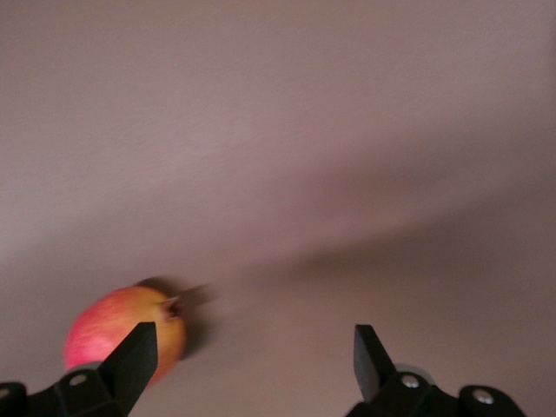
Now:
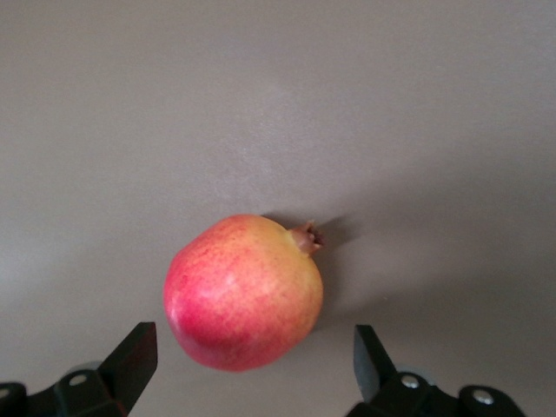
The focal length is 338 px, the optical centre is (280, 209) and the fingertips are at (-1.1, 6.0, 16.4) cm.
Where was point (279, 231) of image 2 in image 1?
[147, 308]
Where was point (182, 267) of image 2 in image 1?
[76, 333]
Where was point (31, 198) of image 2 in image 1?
out of view
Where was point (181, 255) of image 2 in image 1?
[77, 323]
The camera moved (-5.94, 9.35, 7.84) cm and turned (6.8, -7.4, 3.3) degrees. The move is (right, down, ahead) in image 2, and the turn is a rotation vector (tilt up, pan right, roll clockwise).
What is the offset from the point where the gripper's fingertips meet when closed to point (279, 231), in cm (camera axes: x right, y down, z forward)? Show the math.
Same point in image 1: (147, 308)
Lens distortion: small
With the camera's turn undone = (147, 308) rotated by (-6.8, 7.4, -3.3) degrees = (198, 355)
Parallax in y = 355 − 231 = 124 px
Pixels from centre = 355 − 209 = 146 px
Depth = (focal length × move down − pixels from centre × move ahead) ÷ parallax = (338 × 9.35 − 146 × 7.84) ÷ 124 = (3160.3 − 1144.64) ÷ 124 = 2015.66 ÷ 124 = 16.3 cm
Right of the camera = (x − centre x) × depth ÷ focal length = (279 − 280) × 16.3 ÷ 338 = 0.0 cm
Down from the camera = (y − centre y) × depth ÷ focal length = (231 − 209) × 16.3 ÷ 338 = 1.1 cm
From the fingertips = (right, down, depth) − fingertips = (0.0, 1.1, 16.3) − (-1.1, 6.0, 16.4) = (1.1, -4.9, -0.1) cm
Between the fingers? no
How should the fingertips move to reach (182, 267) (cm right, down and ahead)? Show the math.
Same point in image 1: (76, 333)
Lens distortion: small
With the camera's turn undone = (76, 333) rotated by (-6.8, 7.4, -3.3) degrees = (131, 381)
Parallax in y = 381 − 267 = 114 px
Pixels from centre = 381 − 209 = 172 px
Depth = (focal length × move down − pixels from centre × move ahead) ÷ parallax = (338 × 9.35 − 172 × 7.84) ÷ 114 = (3160.3 − 1348.48) ÷ 114 = 1811.82 ÷ 114 = 15.9 cm
Right of the camera = (x − centre x) × depth ÷ focal length = (182 − 280) × 15.9 ÷ 338 = -4.6 cm
Down from the camera = (y − centre y) × depth ÷ focal length = (267 − 209) × 15.9 ÷ 338 = 2.7 cm
From the fingertips = (right, down, depth) − fingertips = (-4.6, 2.7, 15.9) − (-1.1, 6.0, 16.4) = (-3.5, -3.3, -0.5) cm
Between the fingers? no
